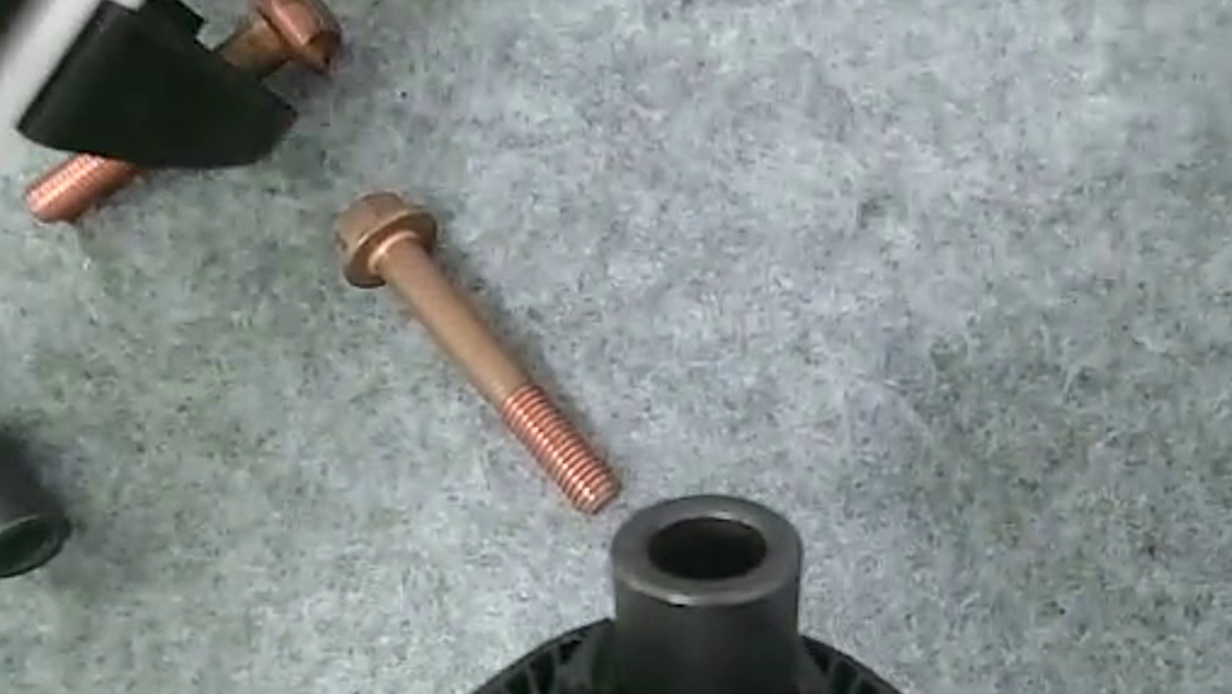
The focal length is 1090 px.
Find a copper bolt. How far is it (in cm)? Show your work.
Pixel: (389, 236)
Edges: (349, 208), (613, 472)
Size in pixels = √((613 - 349)² + (472 - 208)²) = 373 px
Physical size ≈ 7.2 cm
Depth = focal length · physical size / size in pixels = 1090 · 7.2 / 373 = 21.0 cm
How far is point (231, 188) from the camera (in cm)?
23.2
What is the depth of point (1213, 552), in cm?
19.6
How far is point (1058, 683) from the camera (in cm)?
19.6
